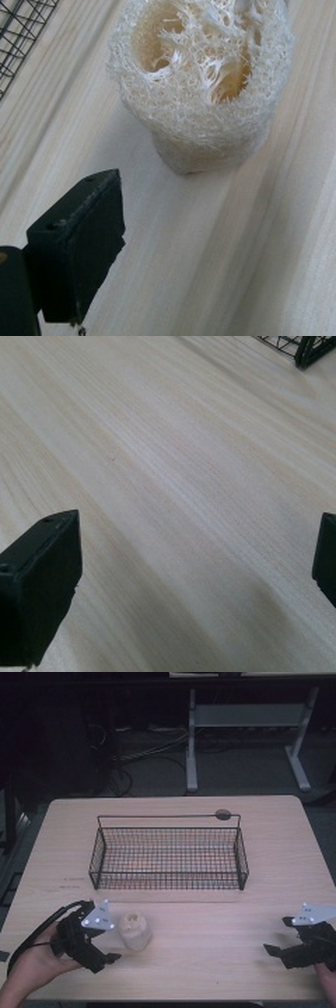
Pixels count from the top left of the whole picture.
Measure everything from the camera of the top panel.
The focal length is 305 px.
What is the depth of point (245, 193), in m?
0.163
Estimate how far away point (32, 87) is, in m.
0.187
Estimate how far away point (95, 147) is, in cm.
17.5
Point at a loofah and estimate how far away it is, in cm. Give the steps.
Position in the image: (206, 77)
Edge pixels: (119, 87), (283, 87)
Apparent span = 283 - 119 = 164 px
Actual span: about 5.2 cm
Distance = focal length * actual span / apparent span = 305 * 5.2 / 164 = 9.7 cm
